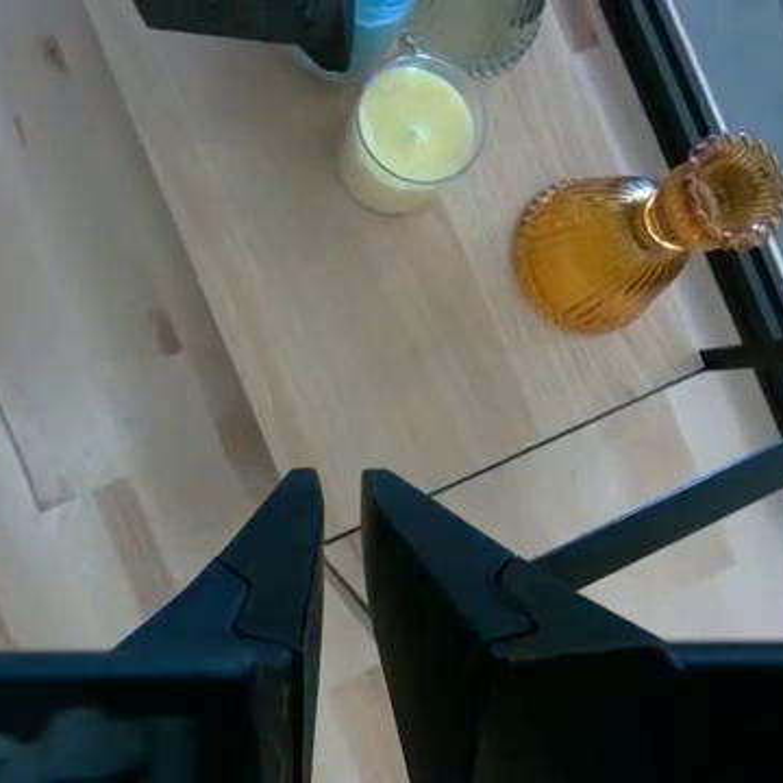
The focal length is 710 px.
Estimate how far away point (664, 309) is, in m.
0.316
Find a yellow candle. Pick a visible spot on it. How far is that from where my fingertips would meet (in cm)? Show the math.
Where the fingertips would meet: at (356, 505), depth: about 10.9 cm
Yellow candle: at (414, 133), depth: about 26.8 cm
Ahead = object depth - fingertip depth = 26.8 - 10.9 = 15.9 cm
Right of the fingertips: about 3.8 cm
Down from the fingertips: about -11.4 cm
Distance = sqrt(ahead^2 + right^2 + down^2) = sqrt(15.9^2 + 3.8^2 + (-11.4)^2) = 19.9 cm
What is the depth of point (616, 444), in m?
0.356
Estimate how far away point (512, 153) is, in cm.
31.2
